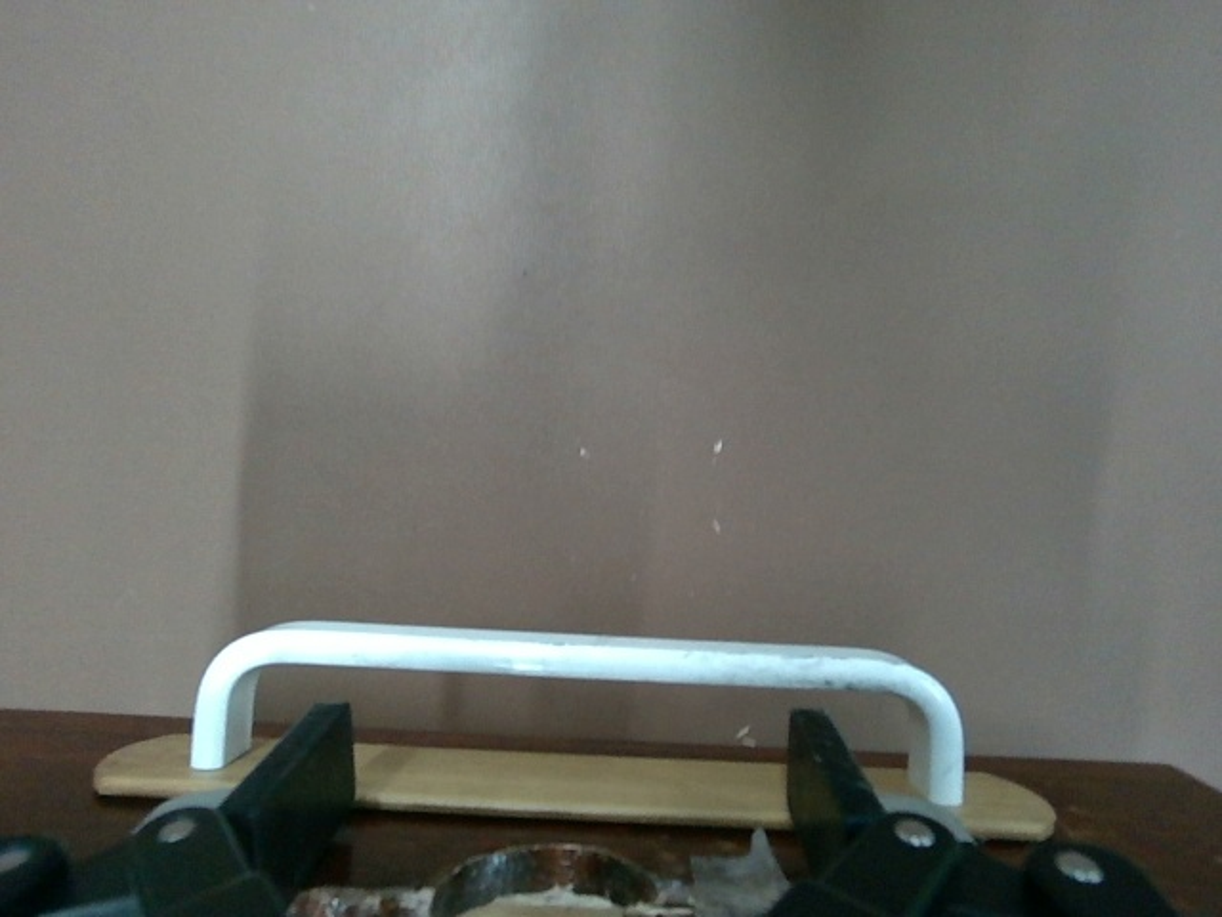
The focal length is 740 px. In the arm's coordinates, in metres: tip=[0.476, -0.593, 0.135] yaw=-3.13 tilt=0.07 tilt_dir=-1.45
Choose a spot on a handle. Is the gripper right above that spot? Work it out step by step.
Handle: at (571, 658)
Where the gripper would land: (595, 610)
Gap right in the picture ≈ 0.001 m
Gap up in the picture ≈ 0.022 m (measured parallel to the ground, though from here the point appears below the landing spot)
Picture right, in the arm's axes = (cos(yaw), sin(yaw)) = (cos(-3.13), sin(-3.13)) = (-1.000, -0.012)
Picture up, in the arm's axes = (-sin(yaw), cos(yaw)) = (0.012, -1.000)
Move = gap right × picture right + gap up × picture up = 0.001 × (-1.000, -0.012) + 0.022 × (0.012, -1.000) = (-0.001, -0.022) m
Target = tip + move = (0.476, -0.593) + (-0.001, -0.022) = (0.475, -0.615) m
Distance to move = √((-0.001)² + (-0.022)²) = 0.022 m
Lined up (within 0.02 m)? 0.022 ≥ 0.02, so no
